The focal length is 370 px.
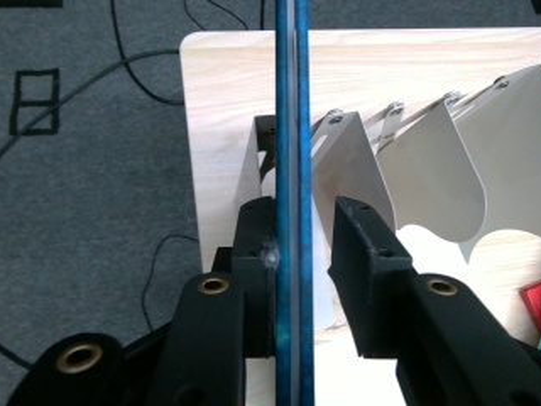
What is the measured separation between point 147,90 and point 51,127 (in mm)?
283

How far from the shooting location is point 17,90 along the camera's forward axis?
101.8cm

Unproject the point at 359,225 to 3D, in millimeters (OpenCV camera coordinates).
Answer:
(22, 6, 89)

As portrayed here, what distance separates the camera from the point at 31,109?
1011 millimetres

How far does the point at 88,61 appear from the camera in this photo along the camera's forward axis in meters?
1.07

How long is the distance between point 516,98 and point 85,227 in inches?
37.99

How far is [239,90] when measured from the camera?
40.4cm

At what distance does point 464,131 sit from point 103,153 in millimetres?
932

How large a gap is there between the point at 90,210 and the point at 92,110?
293 mm

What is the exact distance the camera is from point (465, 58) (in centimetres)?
47.1

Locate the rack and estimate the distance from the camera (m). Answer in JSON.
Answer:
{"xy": [506, 159], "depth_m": 0.310}

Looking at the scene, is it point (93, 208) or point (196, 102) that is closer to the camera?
point (196, 102)

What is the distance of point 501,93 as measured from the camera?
28.7cm

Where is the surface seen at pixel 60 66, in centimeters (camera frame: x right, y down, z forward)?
(-61.1, -39.5, 105.5)

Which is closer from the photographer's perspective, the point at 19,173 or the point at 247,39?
the point at 247,39

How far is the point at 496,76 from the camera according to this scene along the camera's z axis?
472 mm

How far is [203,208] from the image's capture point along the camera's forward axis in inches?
14.29

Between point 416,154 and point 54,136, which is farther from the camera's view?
point 54,136
